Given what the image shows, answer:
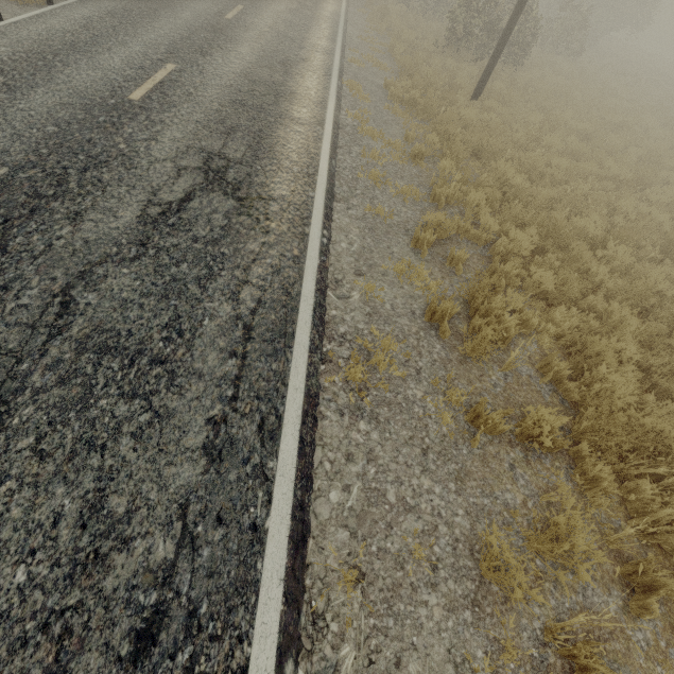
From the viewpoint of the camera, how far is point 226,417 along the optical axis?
123 inches

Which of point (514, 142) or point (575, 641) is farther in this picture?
point (514, 142)

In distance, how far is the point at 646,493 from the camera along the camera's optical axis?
12.3 ft

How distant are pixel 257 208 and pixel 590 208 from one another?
7973mm

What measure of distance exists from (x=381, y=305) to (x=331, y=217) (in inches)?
77.7

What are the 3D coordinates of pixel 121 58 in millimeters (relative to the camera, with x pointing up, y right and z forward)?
(5925, -4597, 7246)

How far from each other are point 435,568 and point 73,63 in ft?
33.5

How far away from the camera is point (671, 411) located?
15.2 feet

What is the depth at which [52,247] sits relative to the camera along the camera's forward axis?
3777 millimetres

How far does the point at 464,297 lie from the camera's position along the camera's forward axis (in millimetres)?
5138

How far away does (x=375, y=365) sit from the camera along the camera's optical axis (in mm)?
4094

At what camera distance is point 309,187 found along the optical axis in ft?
19.4

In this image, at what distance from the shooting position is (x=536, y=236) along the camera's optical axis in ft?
21.2

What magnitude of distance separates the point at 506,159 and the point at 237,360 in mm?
9651

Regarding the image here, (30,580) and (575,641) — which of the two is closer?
(30,580)

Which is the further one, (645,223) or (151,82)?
(645,223)

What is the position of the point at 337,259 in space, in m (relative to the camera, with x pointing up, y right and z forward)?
(1.16, 0.00, 5.09)

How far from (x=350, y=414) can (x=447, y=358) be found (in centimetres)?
162

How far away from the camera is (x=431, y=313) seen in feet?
15.2

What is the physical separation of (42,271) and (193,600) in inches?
138

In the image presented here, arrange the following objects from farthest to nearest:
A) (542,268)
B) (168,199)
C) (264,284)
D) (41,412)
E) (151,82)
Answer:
(151,82) > (542,268) > (168,199) > (264,284) > (41,412)

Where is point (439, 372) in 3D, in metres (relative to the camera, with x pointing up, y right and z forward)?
(-0.44, 1.29, 4.25)

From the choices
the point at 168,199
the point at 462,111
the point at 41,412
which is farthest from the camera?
the point at 462,111
